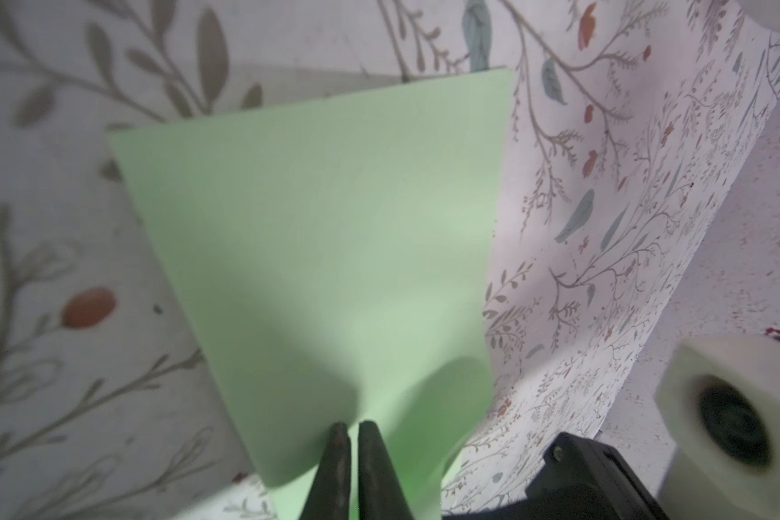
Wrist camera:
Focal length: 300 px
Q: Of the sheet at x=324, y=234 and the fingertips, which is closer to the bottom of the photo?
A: the fingertips
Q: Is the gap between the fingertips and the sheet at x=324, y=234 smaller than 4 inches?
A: yep
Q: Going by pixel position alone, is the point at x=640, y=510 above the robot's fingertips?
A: nope
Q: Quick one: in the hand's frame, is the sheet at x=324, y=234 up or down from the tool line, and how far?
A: up: 2.5 inches
